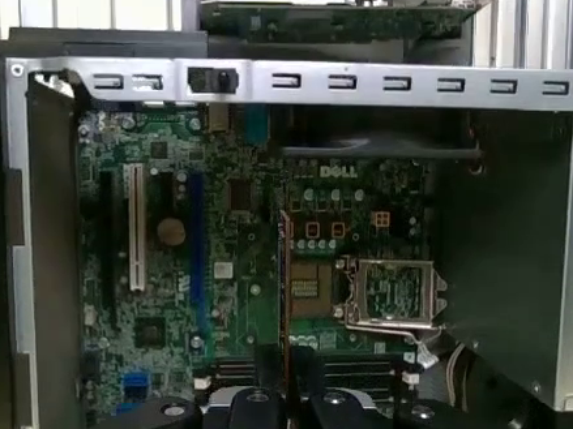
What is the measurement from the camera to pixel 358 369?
382 mm

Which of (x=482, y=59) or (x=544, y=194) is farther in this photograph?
(x=482, y=59)

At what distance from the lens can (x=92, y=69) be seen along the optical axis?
7.57 inches

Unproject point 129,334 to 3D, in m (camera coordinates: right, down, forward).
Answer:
(-0.113, 0.086, 0.362)

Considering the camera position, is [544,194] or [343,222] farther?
[343,222]

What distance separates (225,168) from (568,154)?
0.208 m

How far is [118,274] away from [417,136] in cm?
22.7

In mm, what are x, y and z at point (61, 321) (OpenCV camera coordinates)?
(-145, 69, 322)

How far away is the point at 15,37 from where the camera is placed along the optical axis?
22.0 cm

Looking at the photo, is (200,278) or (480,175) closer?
(480,175)

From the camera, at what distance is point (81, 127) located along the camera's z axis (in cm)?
34.4

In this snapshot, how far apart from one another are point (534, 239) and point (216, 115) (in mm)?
197

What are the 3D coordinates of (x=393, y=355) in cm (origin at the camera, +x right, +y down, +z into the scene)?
(7.9, 10.5, 38.7)

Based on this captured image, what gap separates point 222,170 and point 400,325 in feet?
0.538

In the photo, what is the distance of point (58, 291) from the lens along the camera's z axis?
0.315m

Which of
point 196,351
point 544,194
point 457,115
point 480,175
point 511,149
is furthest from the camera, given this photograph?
point 196,351

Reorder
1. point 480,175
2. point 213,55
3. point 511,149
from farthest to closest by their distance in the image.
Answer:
point 213,55 → point 480,175 → point 511,149

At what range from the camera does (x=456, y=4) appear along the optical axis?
0.300 meters

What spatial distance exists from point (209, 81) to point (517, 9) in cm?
29.1

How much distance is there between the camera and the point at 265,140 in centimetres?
35.8

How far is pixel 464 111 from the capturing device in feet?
0.778

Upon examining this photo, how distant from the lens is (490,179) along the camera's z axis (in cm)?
30.9

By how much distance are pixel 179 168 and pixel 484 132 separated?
196 mm
